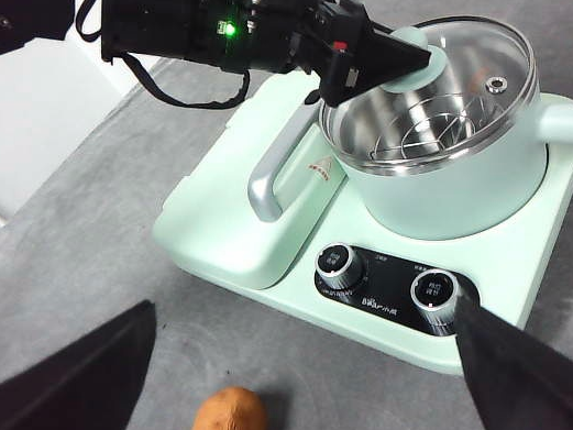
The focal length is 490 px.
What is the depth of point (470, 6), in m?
0.667
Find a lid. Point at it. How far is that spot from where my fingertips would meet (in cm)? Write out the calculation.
Where the fingertips would meet: pixel (308, 315), depth ≈ 12.3 cm
Lid: pixel (382, 129), depth ≈ 37.9 cm
Ahead = object depth − fingertip depth = 37.9 − 12.3 = 25.6 cm
Right of the fingertips ≈ 5.8 cm
Down from the fingertips ≈ -8.1 cm
Straight-line distance = √(ahead² + right² + down²) = √(25.6² + 5.8² + (-8.1)²) = 27.5 cm
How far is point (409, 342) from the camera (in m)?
0.342
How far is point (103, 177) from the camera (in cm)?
80.7
